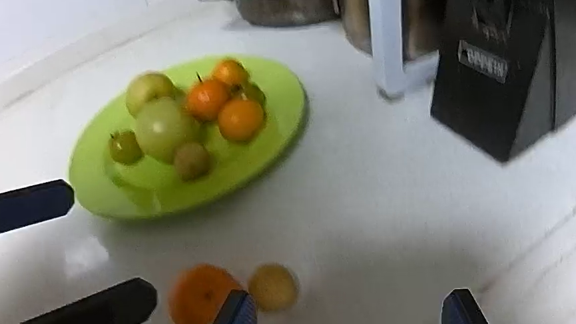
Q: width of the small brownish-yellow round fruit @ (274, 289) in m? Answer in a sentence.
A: The small brownish-yellow round fruit @ (274, 289) is approximately 0.027 m in width.
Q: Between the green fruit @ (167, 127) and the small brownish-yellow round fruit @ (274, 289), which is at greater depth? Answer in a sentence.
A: Comparing the green fruit @ (167, 127) with the small brownish-yellow round fruit @ (274, 289), the object at greater depth is the green fruit.
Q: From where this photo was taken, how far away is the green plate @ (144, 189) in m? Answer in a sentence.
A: In camera coordinates, the green plate @ (144, 189) has a depth of 0.285 m.
